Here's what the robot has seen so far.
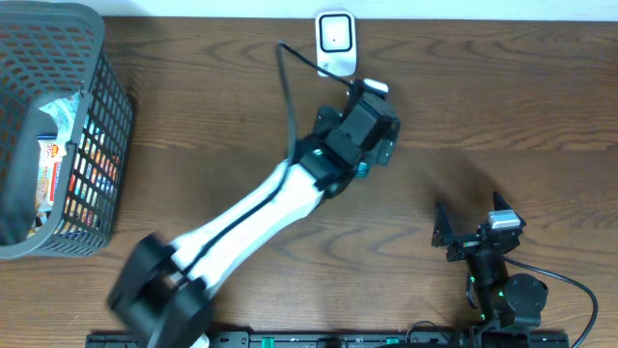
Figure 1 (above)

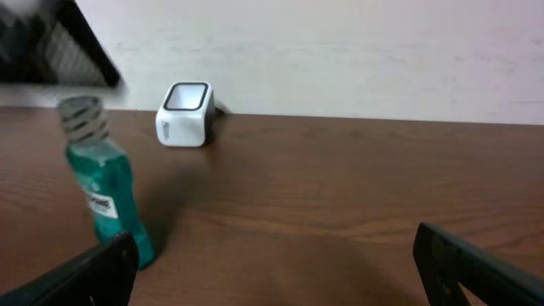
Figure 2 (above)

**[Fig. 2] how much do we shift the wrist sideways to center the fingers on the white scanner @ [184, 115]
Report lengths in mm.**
left: 148

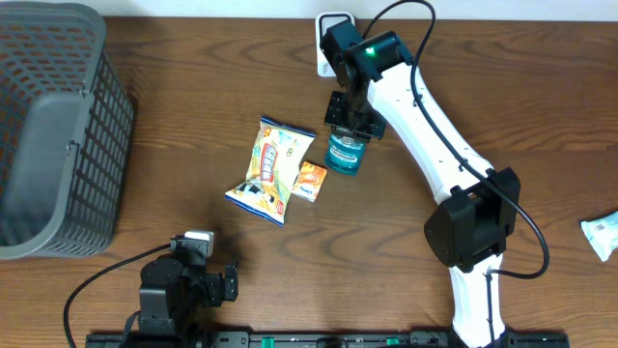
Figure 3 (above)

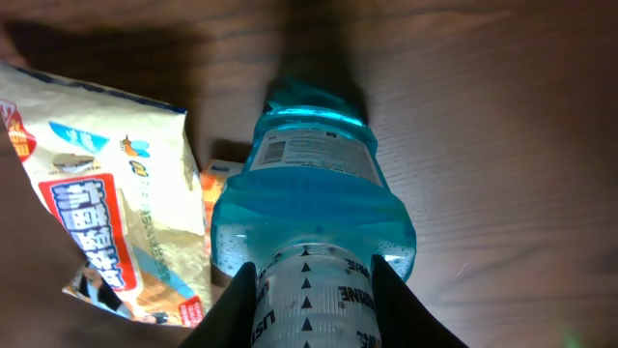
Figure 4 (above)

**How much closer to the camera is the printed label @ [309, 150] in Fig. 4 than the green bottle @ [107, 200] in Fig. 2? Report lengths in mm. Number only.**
98

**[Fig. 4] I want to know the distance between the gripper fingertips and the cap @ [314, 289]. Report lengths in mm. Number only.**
21

